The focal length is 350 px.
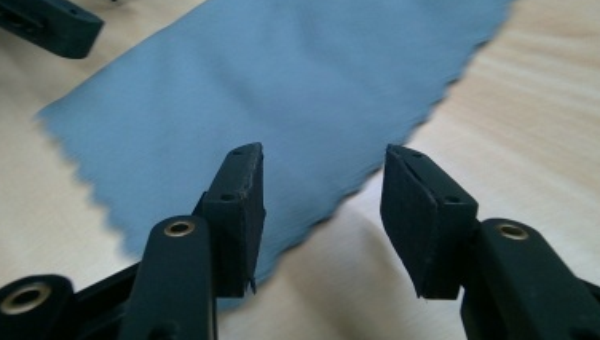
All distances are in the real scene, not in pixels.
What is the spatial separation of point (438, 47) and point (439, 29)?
0.040 feet

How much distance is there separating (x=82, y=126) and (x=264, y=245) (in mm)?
101

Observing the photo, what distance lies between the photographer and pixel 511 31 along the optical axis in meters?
0.161

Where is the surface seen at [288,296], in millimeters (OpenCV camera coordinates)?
(-4, 40, 111)

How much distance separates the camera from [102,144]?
14.6 cm

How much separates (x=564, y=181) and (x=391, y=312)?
3.06 inches

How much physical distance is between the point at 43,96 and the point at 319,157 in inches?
5.43

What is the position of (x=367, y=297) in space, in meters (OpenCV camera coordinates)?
(0.021, 0.040, 0.109)

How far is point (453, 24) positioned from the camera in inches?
6.52

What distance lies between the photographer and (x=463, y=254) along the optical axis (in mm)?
67

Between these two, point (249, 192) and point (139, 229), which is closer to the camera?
point (249, 192)

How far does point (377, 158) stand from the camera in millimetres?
133

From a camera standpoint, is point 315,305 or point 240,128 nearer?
point 315,305

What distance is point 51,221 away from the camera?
5.10 inches

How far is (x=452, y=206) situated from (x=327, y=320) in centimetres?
6.0

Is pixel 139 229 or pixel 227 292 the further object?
pixel 139 229

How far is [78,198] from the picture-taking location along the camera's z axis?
133 mm

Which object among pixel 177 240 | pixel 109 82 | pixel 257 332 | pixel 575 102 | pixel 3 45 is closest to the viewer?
pixel 177 240

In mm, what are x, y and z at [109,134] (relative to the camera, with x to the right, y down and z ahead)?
(-83, -15, 148)

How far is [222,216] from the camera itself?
2.80 inches

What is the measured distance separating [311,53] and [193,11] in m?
0.074

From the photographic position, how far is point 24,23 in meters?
0.131

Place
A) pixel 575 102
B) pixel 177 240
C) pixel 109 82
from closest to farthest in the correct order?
pixel 177 240
pixel 575 102
pixel 109 82
